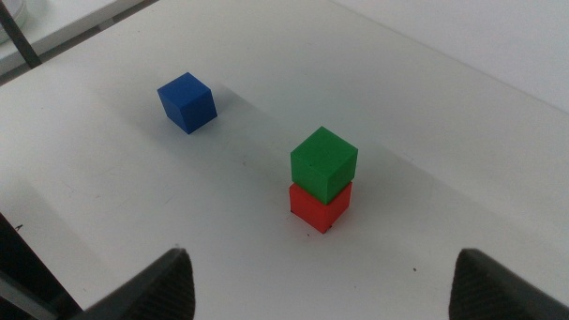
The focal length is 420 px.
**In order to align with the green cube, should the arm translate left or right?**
Right

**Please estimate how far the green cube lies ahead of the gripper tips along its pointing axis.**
About 28.7 cm

